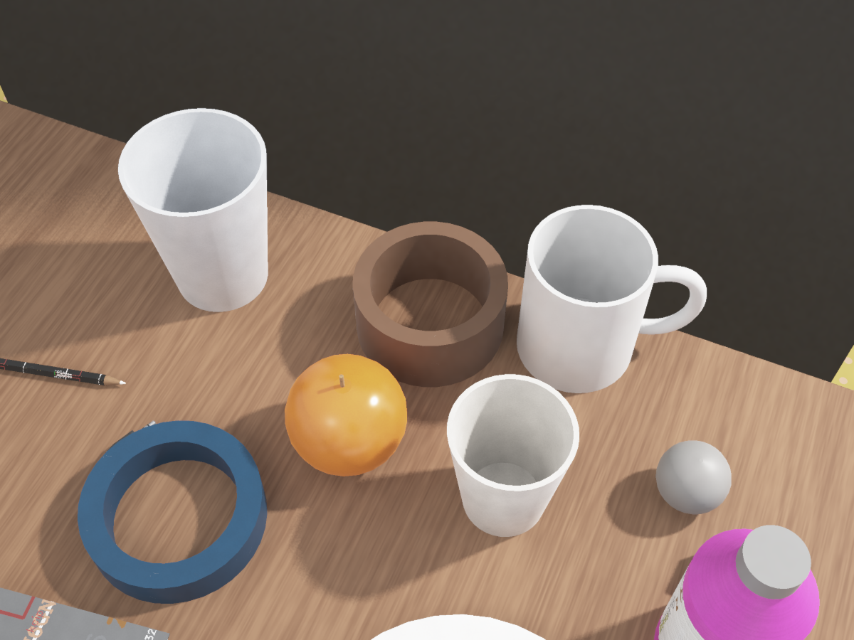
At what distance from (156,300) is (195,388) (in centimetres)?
7.8

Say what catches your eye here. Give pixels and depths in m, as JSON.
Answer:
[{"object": "cup", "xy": [196, 180], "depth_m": 0.695}, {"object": "mug", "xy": [595, 273], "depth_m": 0.685}]

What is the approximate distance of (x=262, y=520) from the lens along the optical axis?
1.997 ft

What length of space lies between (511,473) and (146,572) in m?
0.218

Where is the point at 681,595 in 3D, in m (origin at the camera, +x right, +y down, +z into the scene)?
(0.125, 0.136, 0.518)

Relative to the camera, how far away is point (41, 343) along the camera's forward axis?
694 mm

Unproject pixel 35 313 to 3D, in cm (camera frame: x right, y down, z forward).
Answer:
(-26.3, -0.4, 70.7)

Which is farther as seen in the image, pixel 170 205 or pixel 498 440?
pixel 170 205

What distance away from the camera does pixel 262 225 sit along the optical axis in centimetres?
66.5

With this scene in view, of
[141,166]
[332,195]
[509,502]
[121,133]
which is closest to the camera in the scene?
[509,502]

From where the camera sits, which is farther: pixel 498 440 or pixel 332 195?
pixel 332 195

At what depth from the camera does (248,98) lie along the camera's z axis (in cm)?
110.2

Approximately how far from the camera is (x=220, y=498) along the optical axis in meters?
0.630

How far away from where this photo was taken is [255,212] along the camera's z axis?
0.640 m

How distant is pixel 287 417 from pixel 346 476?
0.160 ft

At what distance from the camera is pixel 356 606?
59.3 centimetres

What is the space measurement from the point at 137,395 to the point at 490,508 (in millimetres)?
246

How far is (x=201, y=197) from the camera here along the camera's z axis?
2.317 feet
